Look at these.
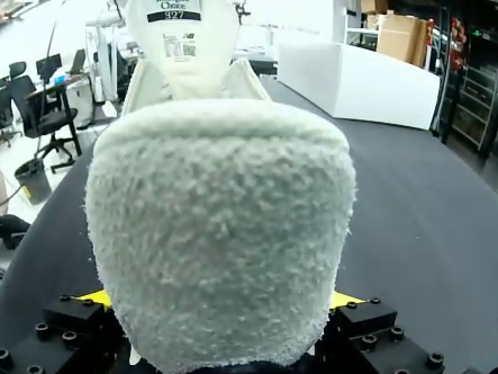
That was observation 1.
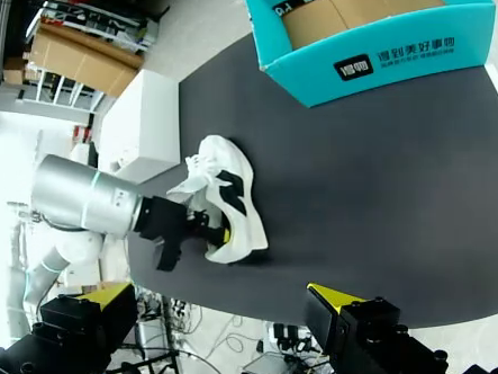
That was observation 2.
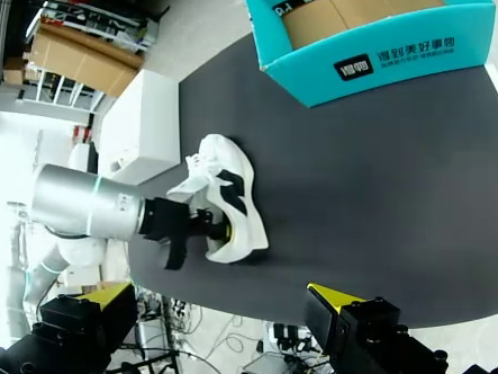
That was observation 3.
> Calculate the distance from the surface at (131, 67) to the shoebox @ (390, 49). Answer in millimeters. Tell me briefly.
Close to 3777 mm.
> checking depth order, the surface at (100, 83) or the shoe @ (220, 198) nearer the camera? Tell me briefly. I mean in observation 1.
It looks like the shoe @ (220, 198) is nearer.
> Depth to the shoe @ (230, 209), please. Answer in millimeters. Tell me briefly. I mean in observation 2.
It's roughly 432 mm from the lens.
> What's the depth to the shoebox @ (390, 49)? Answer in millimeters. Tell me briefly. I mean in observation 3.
The depth is 256 mm.
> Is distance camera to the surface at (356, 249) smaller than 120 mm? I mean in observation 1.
No
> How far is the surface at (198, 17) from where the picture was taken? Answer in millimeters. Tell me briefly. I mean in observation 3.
About 2214 mm from the camera.
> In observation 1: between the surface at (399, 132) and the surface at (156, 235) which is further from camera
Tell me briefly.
The surface at (399, 132) is the more distant one.
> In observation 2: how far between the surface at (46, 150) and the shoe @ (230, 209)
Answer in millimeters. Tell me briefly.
Just about 5288 mm.
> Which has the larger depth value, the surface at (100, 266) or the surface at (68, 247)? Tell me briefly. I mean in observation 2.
It's the surface at (100, 266).
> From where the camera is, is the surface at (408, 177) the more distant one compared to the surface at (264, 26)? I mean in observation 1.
No
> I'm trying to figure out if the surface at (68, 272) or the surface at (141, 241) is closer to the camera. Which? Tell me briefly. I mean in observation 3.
Closer: the surface at (141, 241)
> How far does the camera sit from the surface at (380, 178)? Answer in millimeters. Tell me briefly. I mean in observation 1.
It's 246 mm away.
